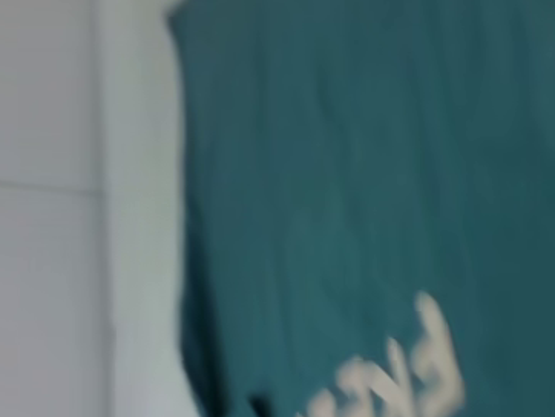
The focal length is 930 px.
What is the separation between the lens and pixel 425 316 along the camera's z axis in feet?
1.288

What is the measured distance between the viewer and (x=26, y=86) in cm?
128.6

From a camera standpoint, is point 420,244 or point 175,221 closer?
point 420,244

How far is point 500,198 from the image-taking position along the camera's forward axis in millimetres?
347

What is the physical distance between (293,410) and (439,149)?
0.203 meters

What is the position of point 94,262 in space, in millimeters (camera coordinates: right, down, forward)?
(-233, 70, 1189)

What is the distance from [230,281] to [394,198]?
0.253m

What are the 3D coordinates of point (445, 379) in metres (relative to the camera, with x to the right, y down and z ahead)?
(0.068, 0.069, 0.373)

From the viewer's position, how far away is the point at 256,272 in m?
0.606

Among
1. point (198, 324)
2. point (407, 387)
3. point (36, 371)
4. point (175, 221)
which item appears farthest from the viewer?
point (36, 371)

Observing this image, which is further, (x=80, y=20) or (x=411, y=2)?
(x=80, y=20)

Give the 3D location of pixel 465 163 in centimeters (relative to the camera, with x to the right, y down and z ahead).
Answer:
(7.6, -1.8, 37.3)

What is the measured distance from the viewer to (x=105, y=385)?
1113mm

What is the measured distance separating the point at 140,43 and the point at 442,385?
30.61 inches

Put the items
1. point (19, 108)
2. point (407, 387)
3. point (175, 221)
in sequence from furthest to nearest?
point (19, 108)
point (175, 221)
point (407, 387)

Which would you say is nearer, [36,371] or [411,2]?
[411,2]

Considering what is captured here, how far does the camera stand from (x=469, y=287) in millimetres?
362

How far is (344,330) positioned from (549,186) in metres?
0.176

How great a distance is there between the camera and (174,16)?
90.1cm

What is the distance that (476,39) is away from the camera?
371 millimetres

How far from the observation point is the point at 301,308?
1.730 feet

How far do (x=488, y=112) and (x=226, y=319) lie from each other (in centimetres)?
34.5

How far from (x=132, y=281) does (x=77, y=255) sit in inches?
7.56
